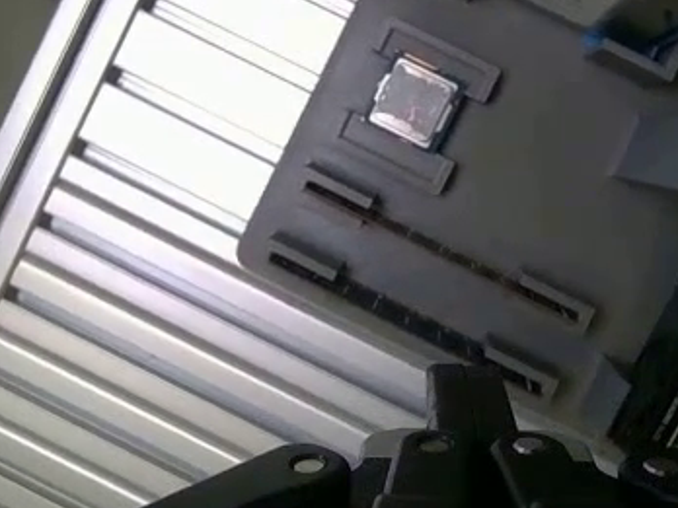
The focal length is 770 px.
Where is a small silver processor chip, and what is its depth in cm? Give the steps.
Location: (415, 100)
Opposite edges: (378, 84), (446, 118)
Size in pixels = √((446 − 378)² + (118 − 84)²) = 76 px
True size ≈ 3.4 cm
Depth = focal length × true size / size in pixels = 770 × 3.4 / 76 = 34.4 cm
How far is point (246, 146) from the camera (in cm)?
37.0
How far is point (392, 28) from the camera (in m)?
0.35
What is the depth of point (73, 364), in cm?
37.6
